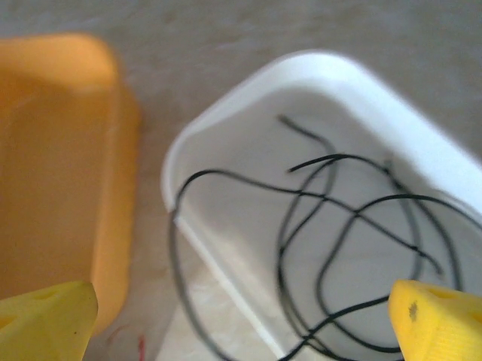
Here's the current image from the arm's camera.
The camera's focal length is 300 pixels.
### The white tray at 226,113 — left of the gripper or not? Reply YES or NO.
YES

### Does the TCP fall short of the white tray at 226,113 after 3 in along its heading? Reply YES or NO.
YES

